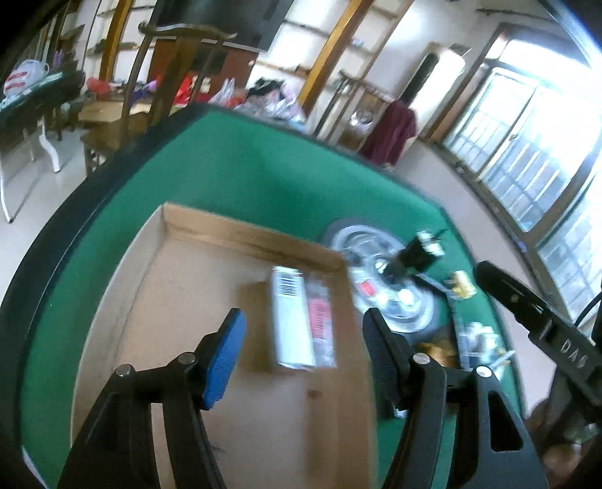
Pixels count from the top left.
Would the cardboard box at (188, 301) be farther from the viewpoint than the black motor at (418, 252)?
no
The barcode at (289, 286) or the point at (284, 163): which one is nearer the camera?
barcode at (289, 286)
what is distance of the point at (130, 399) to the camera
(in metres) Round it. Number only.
0.05
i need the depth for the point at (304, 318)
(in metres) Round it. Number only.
0.18
